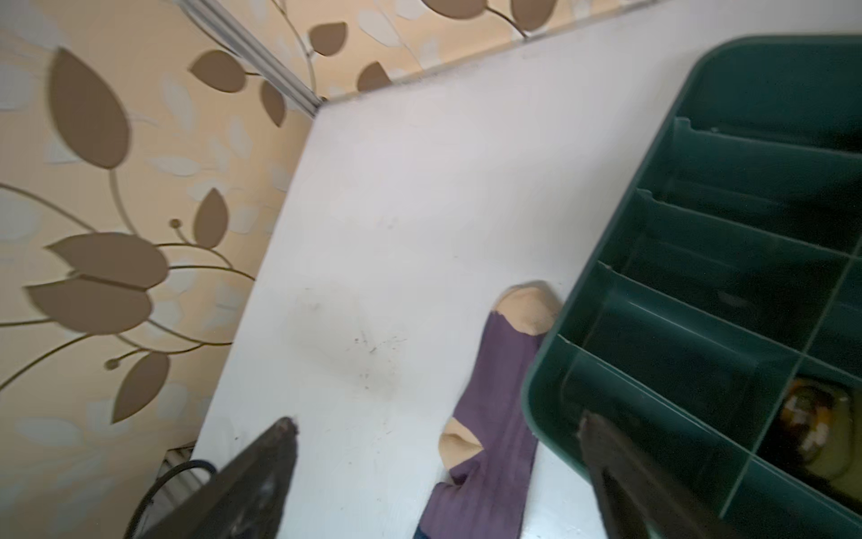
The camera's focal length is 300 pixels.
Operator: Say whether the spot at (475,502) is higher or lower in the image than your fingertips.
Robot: The spot at (475,502) is lower in the image.
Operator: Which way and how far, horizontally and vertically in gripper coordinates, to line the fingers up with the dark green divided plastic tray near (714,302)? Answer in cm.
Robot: Shift 22.2 cm to the right and 4.8 cm down.
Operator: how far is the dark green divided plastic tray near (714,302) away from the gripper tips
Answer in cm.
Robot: Around 26.7 cm, I'd say.
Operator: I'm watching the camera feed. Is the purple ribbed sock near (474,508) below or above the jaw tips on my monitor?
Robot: In the shot, the purple ribbed sock near (474,508) is below the jaw tips.
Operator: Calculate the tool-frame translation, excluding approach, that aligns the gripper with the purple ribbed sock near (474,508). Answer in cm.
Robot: The sideways and vertical offset from the gripper's axis to the purple ribbed sock near (474,508) is 3.1 cm to the right and 21.6 cm down.
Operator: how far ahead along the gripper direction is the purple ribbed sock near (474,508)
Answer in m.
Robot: The purple ribbed sock near (474,508): 0.086 m.
